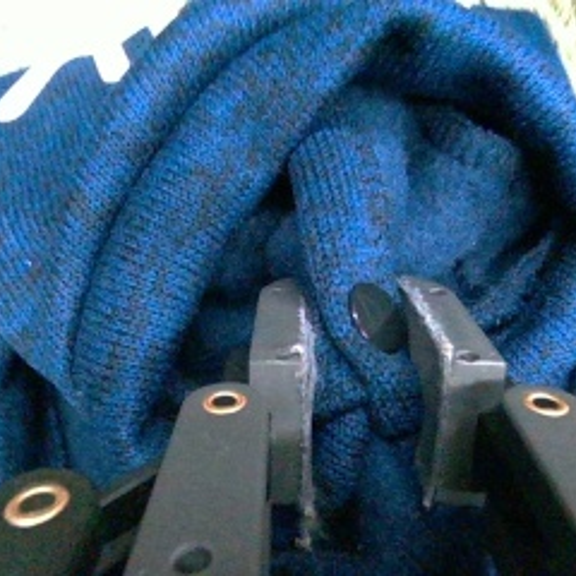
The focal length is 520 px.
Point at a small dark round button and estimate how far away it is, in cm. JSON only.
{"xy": [375, 313], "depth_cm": 9.2}
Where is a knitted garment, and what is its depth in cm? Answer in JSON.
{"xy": [337, 145], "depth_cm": 9.4}
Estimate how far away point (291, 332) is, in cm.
8.4
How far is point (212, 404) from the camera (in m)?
0.072
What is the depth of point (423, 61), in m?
0.095
